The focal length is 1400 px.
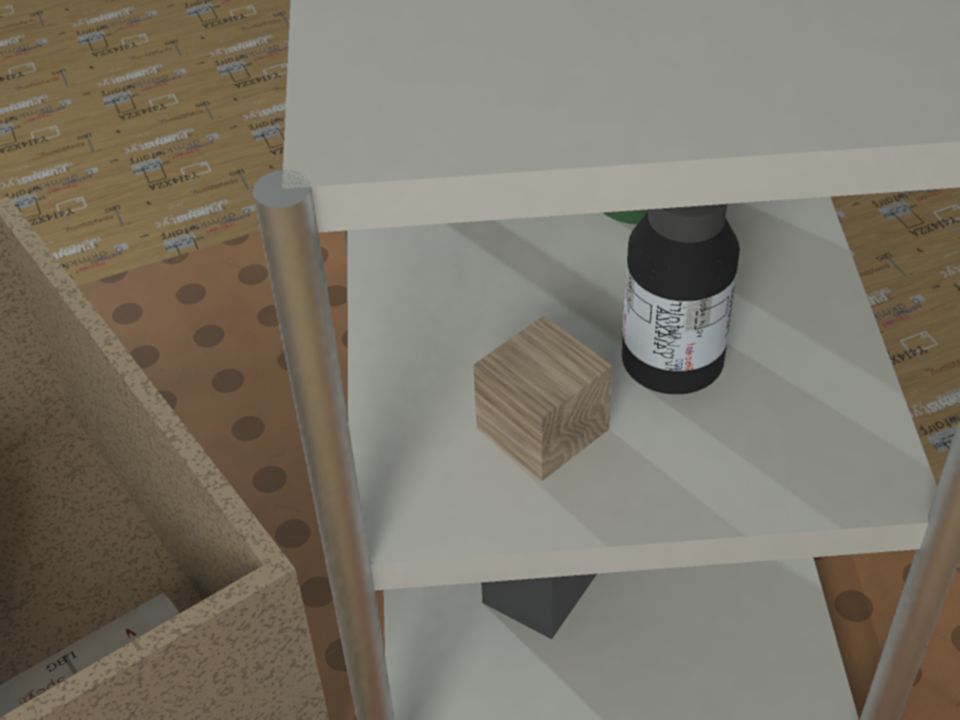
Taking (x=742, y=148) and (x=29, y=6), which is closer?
(x=742, y=148)

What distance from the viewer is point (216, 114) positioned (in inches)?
91.36

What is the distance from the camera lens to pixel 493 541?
54.1 cm

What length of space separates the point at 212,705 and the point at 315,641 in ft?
0.50

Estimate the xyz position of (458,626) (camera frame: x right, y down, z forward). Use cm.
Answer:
(-1.1, 14.0, 73.3)

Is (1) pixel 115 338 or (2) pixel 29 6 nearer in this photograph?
(1) pixel 115 338

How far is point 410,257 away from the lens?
653 millimetres

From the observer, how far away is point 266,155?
2242 millimetres

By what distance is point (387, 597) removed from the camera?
74.6 centimetres

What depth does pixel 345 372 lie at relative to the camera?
88.3cm

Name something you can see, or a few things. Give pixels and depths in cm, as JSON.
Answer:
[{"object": "bottle", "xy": [679, 297], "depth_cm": 54.7}]

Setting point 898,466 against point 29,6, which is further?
point 29,6

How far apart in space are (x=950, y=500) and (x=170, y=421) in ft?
1.10

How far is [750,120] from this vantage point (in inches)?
16.24

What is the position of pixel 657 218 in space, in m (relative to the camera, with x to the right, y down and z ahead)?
(0.068, -0.054, 0.536)

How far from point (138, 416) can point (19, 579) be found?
0.18 meters

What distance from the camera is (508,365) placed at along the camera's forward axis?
551mm

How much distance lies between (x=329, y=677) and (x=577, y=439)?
24.9 cm
